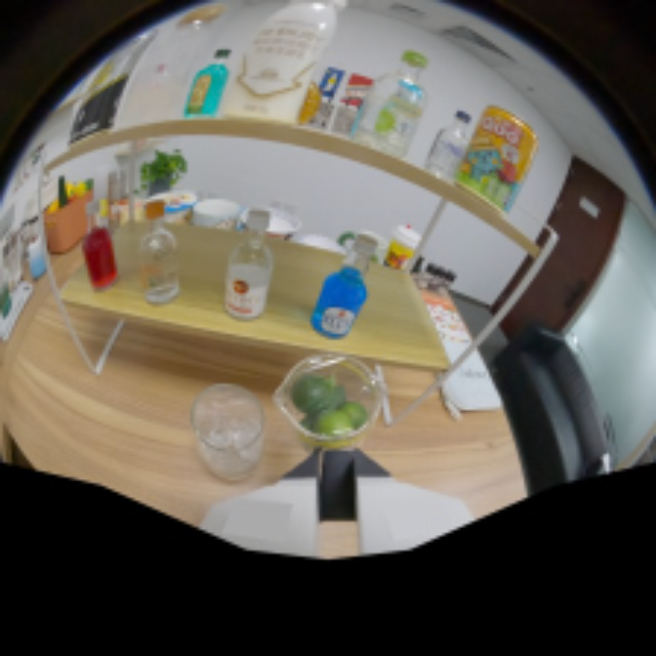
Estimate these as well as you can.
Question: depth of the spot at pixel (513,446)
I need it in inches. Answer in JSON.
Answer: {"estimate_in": 16.2}

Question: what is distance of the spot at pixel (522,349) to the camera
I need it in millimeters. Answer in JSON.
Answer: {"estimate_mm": 1453}

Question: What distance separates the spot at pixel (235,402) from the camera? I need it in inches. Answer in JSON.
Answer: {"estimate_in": 9.0}

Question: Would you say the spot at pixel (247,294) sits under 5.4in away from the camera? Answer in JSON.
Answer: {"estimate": false}

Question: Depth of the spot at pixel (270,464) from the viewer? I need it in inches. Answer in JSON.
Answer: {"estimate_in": 11.2}

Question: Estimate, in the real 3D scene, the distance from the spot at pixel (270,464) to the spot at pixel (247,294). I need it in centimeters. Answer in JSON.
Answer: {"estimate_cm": 21.6}

